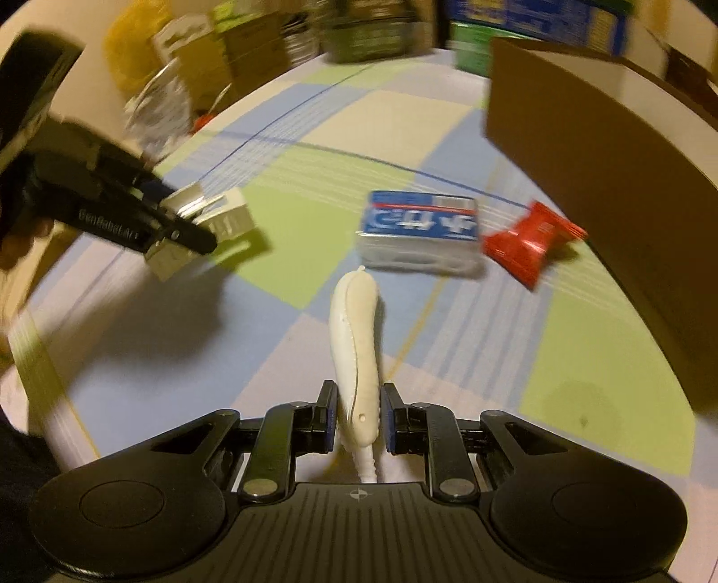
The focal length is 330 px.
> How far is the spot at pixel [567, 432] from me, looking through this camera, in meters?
0.147m
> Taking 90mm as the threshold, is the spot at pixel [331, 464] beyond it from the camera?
yes
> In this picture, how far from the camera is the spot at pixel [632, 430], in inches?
5.4in
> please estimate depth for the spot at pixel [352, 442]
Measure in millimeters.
127mm
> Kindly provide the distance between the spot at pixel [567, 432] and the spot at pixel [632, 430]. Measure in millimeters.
49mm
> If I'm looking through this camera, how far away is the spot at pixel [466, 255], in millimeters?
198mm
